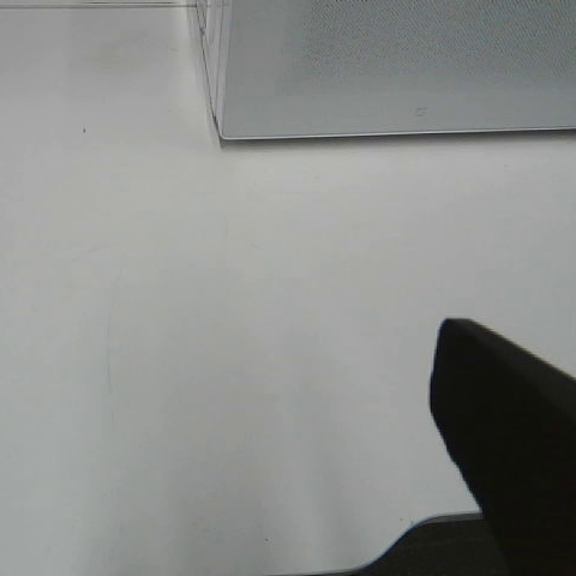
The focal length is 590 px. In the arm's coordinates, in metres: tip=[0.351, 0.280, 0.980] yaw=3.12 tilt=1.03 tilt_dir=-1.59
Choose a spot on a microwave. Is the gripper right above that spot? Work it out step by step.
Microwave: at (298, 69)
Going straight down, the gripper lands: below the image
Error right in the image: about 0.081 m
Error up in the image: about 0.371 m
Image right, in the arm's axes = (cos(yaw), sin(yaw)) = (cos(3.12), sin(3.12)) = (-1.000, 0.022)
Image up, in the arm's axes = (-sin(yaw), cos(yaw)) = (-0.022, -1.000)
Move = error right * image right + error up * image up = 0.081 * (-1.000, 0.022) + 0.371 * (-0.022, -1.000) = (-0.089, -0.369) m
New position = tip + move = (0.351, 0.280) + (-0.089, -0.369) = (0.262, -0.089) m
Distance to move = sqrt((-0.089)^2 + (-0.369)^2) = 0.380 m
Lined up (within 0.02 m)? 0.380 >= 0.02, so no
